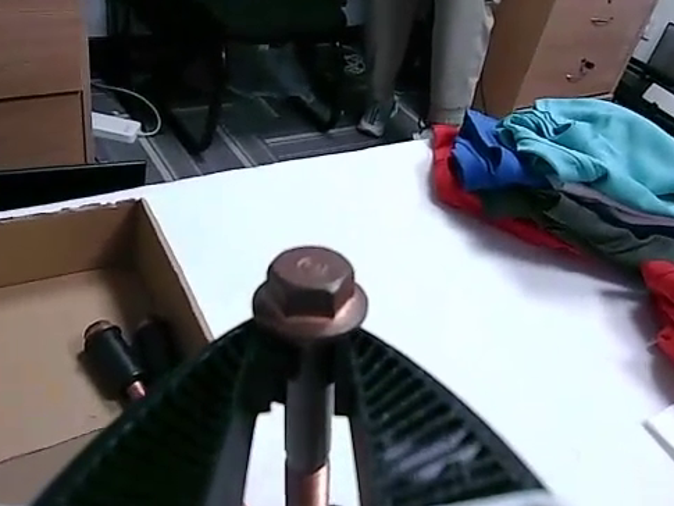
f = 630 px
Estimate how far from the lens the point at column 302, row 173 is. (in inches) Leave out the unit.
21.2
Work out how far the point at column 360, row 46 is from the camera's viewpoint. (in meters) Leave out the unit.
2.565
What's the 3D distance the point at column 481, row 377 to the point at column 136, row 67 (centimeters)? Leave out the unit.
198.4
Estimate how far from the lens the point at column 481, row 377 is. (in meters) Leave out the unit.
0.402
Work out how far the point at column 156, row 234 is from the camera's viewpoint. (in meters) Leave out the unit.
0.374
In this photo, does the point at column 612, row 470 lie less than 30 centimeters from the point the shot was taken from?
no
